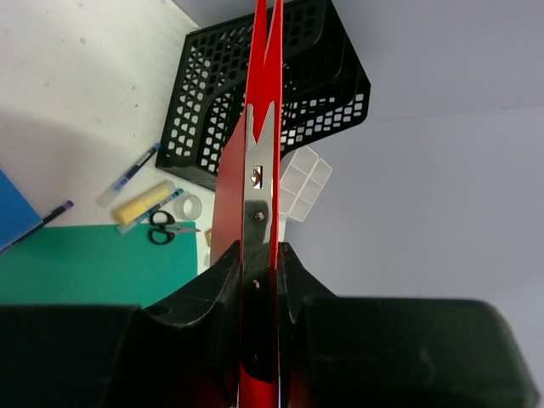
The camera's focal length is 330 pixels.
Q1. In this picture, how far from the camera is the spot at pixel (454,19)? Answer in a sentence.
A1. Measured from the camera, the spot at pixel (454,19) is 531 mm away.

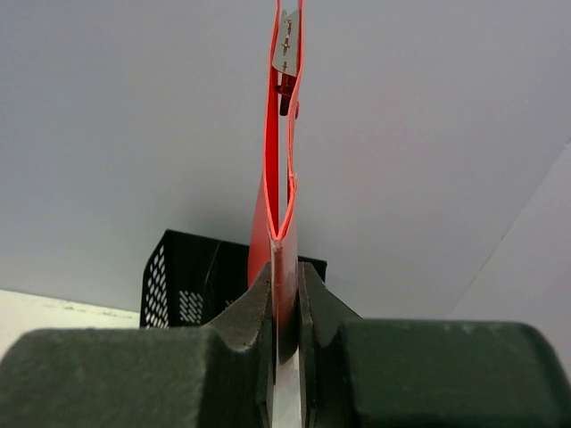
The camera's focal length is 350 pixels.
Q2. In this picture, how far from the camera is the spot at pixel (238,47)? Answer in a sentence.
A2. Measured from the camera, the spot at pixel (238,47) is 412 mm away.

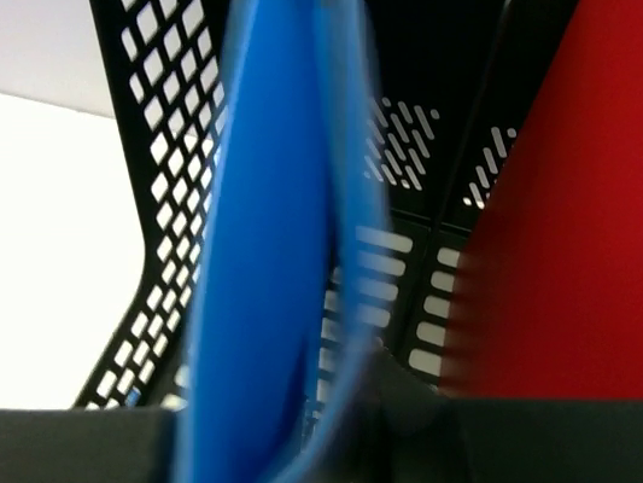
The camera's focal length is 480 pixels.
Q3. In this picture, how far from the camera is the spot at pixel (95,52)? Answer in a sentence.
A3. Measured from the camera, the spot at pixel (95,52) is 414 mm away.

